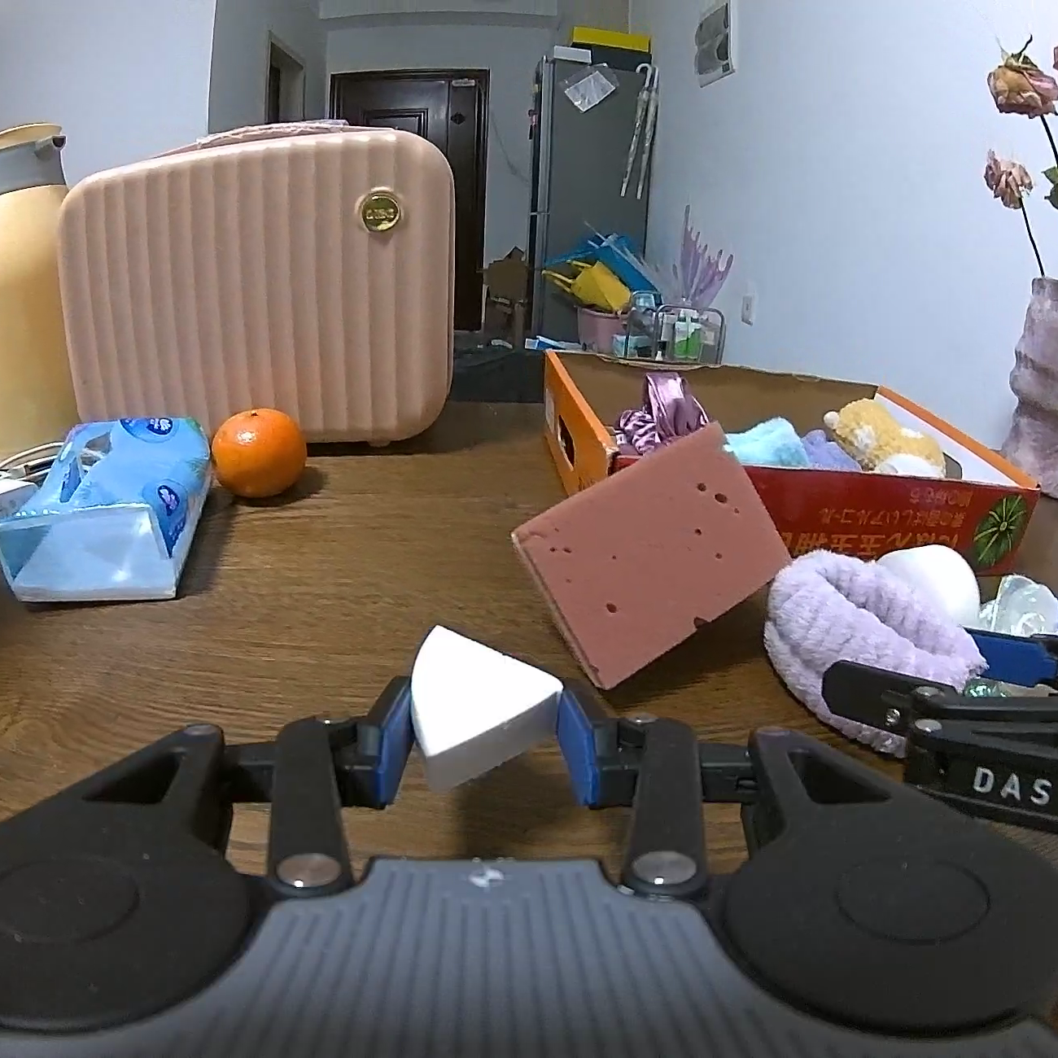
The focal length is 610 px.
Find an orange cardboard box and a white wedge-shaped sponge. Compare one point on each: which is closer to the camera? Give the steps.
Orange cardboard box: pixel (978, 512), depth ≈ 29.4 cm
White wedge-shaped sponge: pixel (481, 706), depth ≈ 14.0 cm
Comparison: 14.0 < 29.4
Closer: white wedge-shaped sponge
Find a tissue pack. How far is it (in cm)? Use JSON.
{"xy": [110, 523], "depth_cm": 25.5}
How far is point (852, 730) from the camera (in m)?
0.204
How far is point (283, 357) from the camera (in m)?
0.402
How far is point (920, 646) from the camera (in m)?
0.198
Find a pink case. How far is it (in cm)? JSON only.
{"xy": [232, 273], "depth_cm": 36.6}
